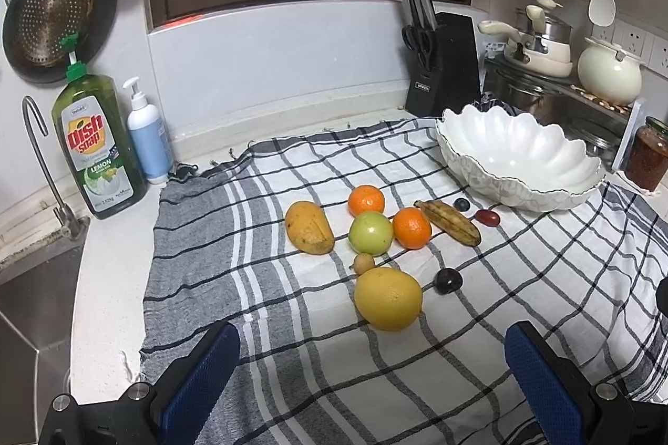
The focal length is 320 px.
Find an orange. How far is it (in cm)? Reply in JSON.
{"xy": [412, 228], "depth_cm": 34.4}
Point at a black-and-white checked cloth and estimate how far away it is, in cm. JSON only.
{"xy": [336, 423], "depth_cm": 22.1}
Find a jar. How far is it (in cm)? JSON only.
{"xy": [639, 167], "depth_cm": 49.3}
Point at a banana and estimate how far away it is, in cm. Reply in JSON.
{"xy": [441, 214], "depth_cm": 38.1}
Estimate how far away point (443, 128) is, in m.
0.492
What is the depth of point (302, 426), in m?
0.216
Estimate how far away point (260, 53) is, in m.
0.491
